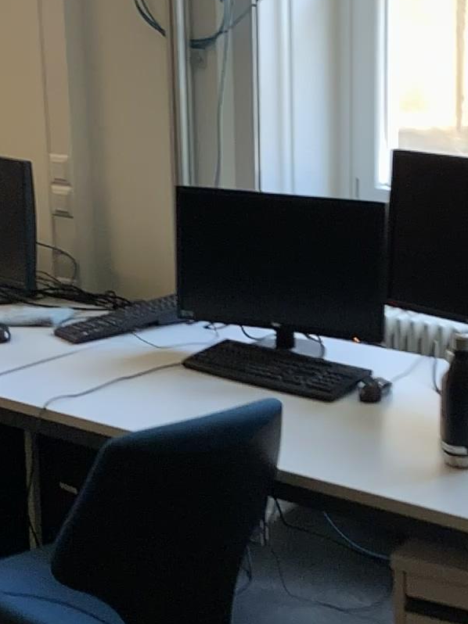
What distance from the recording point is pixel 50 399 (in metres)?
2.67

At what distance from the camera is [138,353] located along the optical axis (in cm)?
307

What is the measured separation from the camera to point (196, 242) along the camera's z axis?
10.2ft

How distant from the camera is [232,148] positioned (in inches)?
139

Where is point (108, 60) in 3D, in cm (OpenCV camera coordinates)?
(-36, -74, 369)

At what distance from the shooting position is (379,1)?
3.89 m

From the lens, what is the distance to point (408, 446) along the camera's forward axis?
2403 millimetres

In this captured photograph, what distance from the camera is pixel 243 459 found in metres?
2.17

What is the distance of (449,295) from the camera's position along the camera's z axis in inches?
107

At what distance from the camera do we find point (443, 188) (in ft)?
8.77
